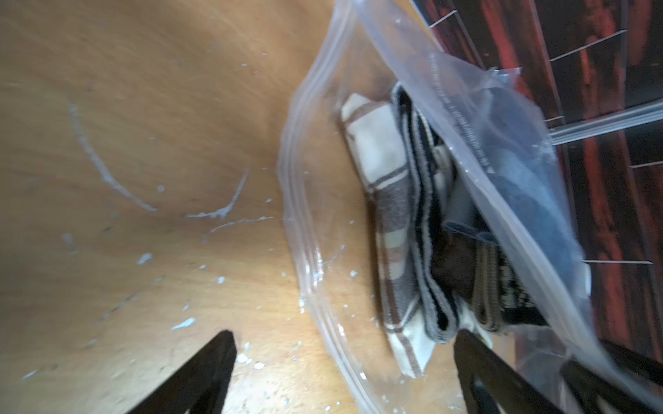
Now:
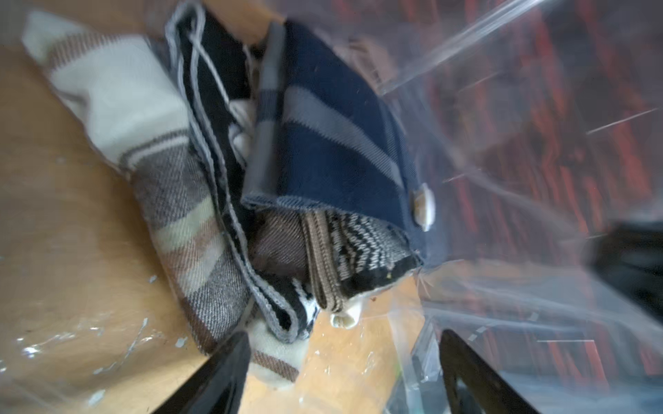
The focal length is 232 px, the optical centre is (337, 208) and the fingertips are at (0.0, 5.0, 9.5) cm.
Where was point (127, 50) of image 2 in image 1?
[383, 111]
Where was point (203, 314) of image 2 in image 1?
[397, 295]
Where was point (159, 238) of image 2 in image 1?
[387, 237]
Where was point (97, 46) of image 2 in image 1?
[373, 109]
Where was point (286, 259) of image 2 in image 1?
[459, 275]
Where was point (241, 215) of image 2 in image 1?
[432, 232]
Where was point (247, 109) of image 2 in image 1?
[445, 153]
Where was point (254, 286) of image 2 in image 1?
[425, 286]
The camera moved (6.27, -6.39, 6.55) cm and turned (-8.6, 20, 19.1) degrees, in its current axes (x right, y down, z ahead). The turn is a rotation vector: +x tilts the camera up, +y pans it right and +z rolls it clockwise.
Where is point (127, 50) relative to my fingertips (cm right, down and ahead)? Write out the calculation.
Match in image 1: (383, 111)
Lens distortion: small
Without the rotation = (383, 111) rotated by (8.6, -20, -19.1) degrees = (259, 68)
Parallax in x = 259 - 127 = 132 px
Pixels from centre = 259 - 337 = -78 px
Depth = (focal length × move right - pixels from centre × move ahead) / parallax = (232 × 6.27 - (-78) × 6.55) / 132 = (1454.64 - (-510.9)) / 132 = 1965.54 / 132 = 14.9 cm
Right of the camera ≈ -13.6 cm
Down from the camera ≈ -9.6 cm
Offset = (right, down, depth) - fingertips = (-13.6, -9.6, 14.9) - (0.0, 5.0, 9.5) = (-13.6, -14.6, 5.4) cm
Would the fingertips close on that exact spot? no
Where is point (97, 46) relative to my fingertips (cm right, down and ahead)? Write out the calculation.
Match in image 1: (373, 109)
Lens distortion: small
Without the rotation = (373, 109) rotated by (8.6, -20, -19.1) degrees = (247, 68)
Parallax in x = 247 - 97 = 150 px
Pixels from centre = 247 - 337 = -90 px
Depth = (focal length × move right - pixels from centre × move ahead) / parallax = (232 × 6.27 - (-90) × 6.55) / 150 = (1454.64 - (-589.5)) / 150 = 2044.14 / 150 = 13.6 cm
Right of the camera ≈ -14.1 cm
Down from the camera ≈ -8.9 cm
Offset = (right, down, depth) - fingertips = (-14.1, -8.9, 13.6) - (0.0, 5.0, 9.5) = (-14.1, -13.9, 4.1) cm
Would the fingertips close on that exact spot? no
